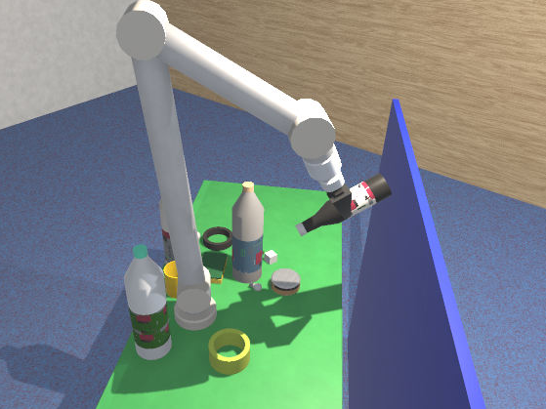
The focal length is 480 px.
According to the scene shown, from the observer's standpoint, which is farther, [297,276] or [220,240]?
[220,240]

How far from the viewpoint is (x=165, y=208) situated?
3.448ft

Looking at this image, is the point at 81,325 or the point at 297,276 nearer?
the point at 297,276

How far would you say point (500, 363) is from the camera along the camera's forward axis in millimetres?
2197

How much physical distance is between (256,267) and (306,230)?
29.8 cm

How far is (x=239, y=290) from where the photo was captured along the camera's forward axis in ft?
4.467

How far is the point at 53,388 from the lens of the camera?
77.17 inches

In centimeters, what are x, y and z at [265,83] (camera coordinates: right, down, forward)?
(-1.6, -22.6, 88.9)

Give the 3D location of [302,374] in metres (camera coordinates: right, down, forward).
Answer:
(0.068, 0.405, 1.134)

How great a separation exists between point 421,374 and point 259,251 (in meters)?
0.566

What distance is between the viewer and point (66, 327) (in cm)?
223.6

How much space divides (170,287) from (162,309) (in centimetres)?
22.3

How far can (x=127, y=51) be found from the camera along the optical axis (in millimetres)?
831

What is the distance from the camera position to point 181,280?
1.171 m

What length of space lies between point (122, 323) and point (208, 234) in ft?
3.311

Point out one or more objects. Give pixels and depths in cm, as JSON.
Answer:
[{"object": "bottle", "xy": [247, 235], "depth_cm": 129.1}, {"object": "sponge", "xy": [215, 265], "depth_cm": 140.8}]

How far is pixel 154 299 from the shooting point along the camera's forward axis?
1.046 metres

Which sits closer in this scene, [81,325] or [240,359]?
[240,359]
